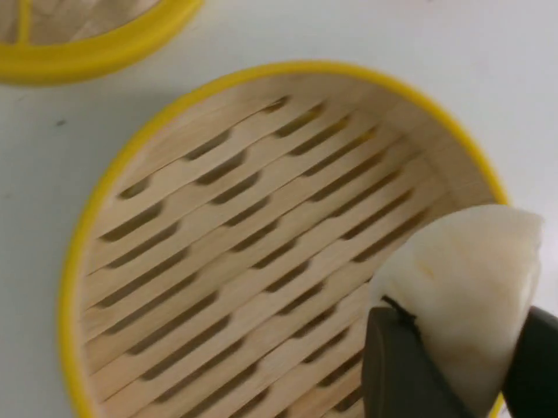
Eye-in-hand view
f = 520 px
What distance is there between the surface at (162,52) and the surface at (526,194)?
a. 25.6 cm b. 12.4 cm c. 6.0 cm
a. 25.6 cm
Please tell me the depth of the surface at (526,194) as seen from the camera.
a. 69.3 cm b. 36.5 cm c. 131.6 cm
b. 36.5 cm
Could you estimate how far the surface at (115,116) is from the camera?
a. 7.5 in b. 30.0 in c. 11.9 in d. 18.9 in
c. 11.9 in
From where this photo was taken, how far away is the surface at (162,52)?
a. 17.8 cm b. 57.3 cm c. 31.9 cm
c. 31.9 cm
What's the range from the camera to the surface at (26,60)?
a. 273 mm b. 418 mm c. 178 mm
a. 273 mm
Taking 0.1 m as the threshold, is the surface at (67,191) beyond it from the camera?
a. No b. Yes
b. Yes
